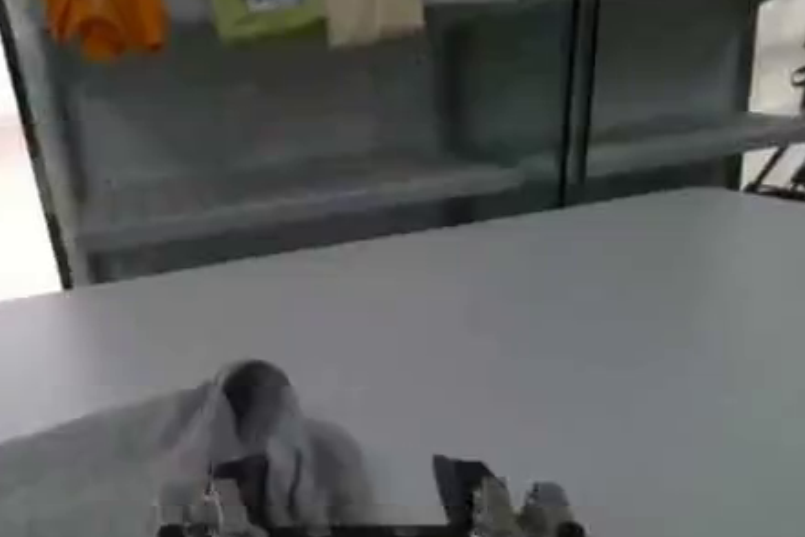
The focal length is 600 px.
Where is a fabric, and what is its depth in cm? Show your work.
Pixel: (247, 22)
Edge pixels: (212, 10), (322, 10)
Span in the image = 322 - 212 = 110 px
Physical span ≈ 18.5 cm
Distance = focal length × physical span / span in the image = 600 × 18.5 / 110 = 100.9 cm
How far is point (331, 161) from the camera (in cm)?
146.5
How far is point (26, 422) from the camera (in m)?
0.35
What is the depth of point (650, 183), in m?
1.79
